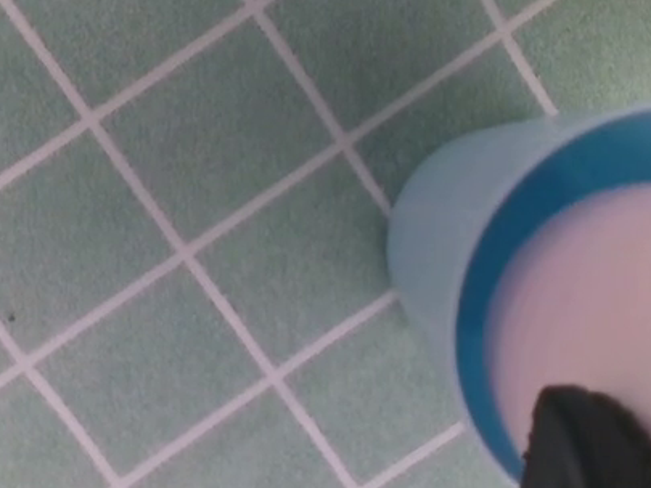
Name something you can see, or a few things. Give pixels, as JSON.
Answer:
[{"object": "blue cup", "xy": [442, 230]}, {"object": "pink cup", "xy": [635, 291]}]

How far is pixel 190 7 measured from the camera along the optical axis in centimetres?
23.0

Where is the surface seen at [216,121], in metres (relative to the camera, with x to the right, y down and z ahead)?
(-0.026, -0.030, 0.233)

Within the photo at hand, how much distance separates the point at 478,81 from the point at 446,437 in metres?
0.089

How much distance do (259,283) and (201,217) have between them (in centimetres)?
2.2

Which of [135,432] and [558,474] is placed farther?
[135,432]

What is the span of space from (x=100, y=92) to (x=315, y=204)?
59 millimetres

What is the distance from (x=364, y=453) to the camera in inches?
9.71

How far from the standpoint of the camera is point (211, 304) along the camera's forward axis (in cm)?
23.7

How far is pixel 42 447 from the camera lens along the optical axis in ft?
0.768

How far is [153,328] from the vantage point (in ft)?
0.770

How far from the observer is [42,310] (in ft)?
0.756

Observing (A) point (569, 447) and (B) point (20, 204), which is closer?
(A) point (569, 447)

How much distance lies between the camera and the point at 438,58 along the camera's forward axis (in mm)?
241

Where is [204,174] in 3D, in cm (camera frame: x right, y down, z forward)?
(-2.9, -1.7, 23.4)

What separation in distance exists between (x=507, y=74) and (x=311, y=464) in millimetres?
108

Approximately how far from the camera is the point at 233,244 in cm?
23.7
